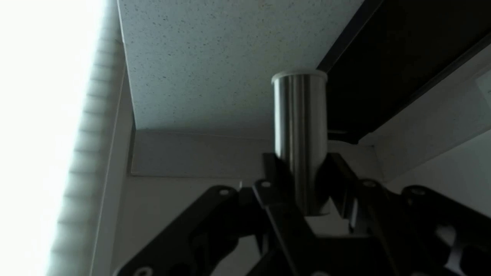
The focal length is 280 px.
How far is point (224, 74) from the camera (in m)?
0.482
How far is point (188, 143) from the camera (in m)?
0.645
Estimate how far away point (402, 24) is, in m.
0.375
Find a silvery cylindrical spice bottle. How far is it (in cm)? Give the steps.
Position in the image: (301, 115)
Edges: (274, 142), (326, 142)
Size in the image = 326 - 274 = 52 px
Physical size: about 2.9 cm
Distance = focal length * physical size / size in the image = 280 * 2.9 / 52 = 15.6 cm
